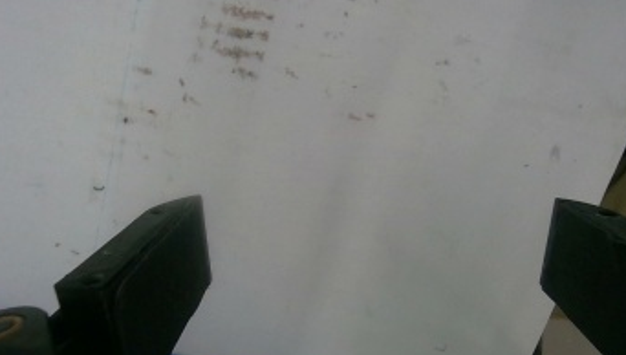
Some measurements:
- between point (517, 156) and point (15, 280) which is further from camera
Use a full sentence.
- Between point (517, 156) and point (15, 280), the one lying at greater depth is point (15, 280).
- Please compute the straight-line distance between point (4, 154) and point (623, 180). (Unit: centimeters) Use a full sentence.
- The Euclidean distance from point (4, 154) to point (623, 180) measures 50.4 centimetres.
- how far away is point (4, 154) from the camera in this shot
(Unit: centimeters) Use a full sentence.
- The depth of point (4, 154) is 25.6 centimetres.
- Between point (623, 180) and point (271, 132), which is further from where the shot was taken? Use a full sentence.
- Of point (271, 132) and point (623, 180), the more distant from the viewpoint is point (623, 180).
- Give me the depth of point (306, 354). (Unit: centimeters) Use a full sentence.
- The camera is separated from point (306, 354) by 26.5 centimetres.
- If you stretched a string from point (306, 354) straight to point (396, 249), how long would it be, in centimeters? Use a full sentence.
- distance from point (306, 354) to point (396, 249) is roughly 9.5 centimetres
